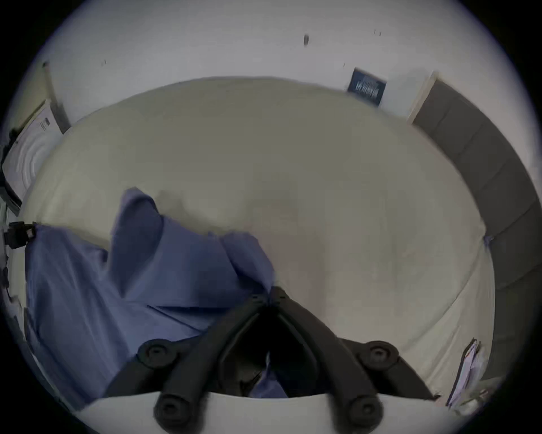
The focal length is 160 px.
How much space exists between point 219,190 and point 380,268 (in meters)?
0.186

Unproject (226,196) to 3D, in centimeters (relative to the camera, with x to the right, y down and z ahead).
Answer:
(-4.4, -2.0, 15.4)

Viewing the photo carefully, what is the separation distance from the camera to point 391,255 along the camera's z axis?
0.472 feet

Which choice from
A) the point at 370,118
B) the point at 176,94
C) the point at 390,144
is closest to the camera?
the point at 390,144

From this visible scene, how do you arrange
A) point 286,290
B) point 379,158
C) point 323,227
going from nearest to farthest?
point 286,290 → point 323,227 → point 379,158

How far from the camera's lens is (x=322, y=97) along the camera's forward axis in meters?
0.353

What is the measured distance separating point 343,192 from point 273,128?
0.471 ft

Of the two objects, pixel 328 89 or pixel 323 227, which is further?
pixel 328 89

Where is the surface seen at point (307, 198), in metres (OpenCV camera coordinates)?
(0.038, -0.020, 0.165)

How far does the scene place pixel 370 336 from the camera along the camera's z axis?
0.102 metres

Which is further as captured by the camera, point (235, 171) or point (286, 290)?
point (235, 171)

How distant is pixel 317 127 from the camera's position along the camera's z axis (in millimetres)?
243

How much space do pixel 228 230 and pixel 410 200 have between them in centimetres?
26.5

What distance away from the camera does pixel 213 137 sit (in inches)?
7.84

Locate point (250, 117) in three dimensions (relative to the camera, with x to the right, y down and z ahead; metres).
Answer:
(-0.035, -0.169, 0.236)

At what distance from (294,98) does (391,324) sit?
44.4cm

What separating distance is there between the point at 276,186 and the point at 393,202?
0.168 metres

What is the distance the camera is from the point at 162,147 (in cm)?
18.2

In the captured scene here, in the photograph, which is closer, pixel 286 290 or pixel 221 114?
pixel 286 290

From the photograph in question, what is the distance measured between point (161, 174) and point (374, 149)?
34.3cm

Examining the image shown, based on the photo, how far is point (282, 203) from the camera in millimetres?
158

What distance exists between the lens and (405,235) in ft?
0.520

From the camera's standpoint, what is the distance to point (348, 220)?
0.158 m
